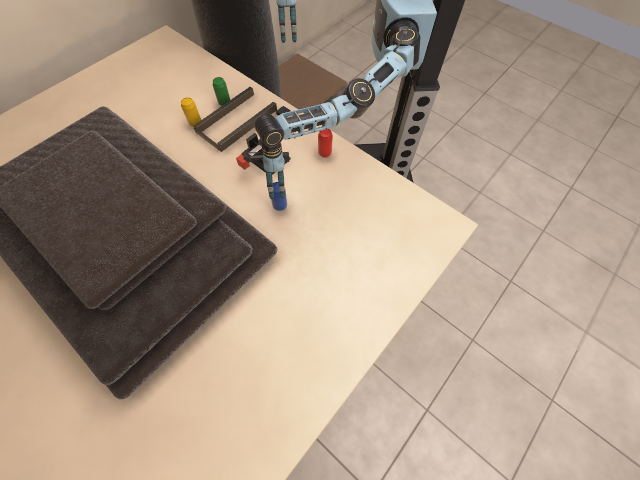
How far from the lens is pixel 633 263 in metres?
2.08

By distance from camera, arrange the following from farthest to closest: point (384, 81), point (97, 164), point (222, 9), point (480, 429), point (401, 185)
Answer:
point (480, 429)
point (222, 9)
point (401, 185)
point (97, 164)
point (384, 81)

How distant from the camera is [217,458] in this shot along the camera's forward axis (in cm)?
93.8

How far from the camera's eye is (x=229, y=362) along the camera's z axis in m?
1.05

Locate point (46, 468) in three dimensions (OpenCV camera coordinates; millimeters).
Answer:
(-735, 614, 924)

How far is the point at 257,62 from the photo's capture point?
1804 mm

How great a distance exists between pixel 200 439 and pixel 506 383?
5.005ft

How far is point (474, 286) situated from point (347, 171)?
3.714 ft

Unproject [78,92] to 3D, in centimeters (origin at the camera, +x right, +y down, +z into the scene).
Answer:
(-112.9, -68.9, 160.7)

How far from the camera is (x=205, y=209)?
111.8 centimetres

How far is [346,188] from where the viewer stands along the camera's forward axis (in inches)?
53.65

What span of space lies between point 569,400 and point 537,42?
9.848 ft

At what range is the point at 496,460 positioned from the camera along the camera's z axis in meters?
1.60

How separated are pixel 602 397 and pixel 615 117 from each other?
7.051 feet

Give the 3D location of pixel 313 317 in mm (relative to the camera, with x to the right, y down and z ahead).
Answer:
(-21, 253, 1121)

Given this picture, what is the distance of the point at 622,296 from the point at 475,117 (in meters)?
1.53

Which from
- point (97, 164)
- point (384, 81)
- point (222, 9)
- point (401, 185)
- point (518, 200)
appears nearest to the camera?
point (384, 81)

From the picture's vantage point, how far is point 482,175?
238.2cm

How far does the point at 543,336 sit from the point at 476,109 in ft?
5.72

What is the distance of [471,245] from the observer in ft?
6.98

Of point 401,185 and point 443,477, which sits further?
point 443,477

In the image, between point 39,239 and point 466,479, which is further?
point 466,479

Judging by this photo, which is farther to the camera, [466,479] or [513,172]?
[513,172]
